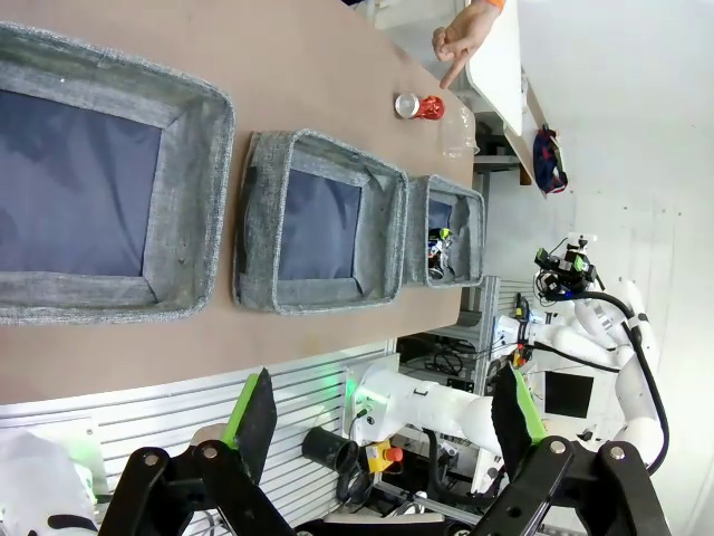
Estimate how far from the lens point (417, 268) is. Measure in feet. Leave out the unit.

2.5

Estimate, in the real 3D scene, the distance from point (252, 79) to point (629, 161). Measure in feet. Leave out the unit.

11.2

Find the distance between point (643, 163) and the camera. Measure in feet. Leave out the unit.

8.9

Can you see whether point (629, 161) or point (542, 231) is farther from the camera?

point (542, 231)

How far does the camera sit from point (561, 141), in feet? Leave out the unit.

10.4

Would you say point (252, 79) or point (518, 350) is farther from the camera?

point (518, 350)

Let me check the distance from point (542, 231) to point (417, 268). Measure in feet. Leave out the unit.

9.9

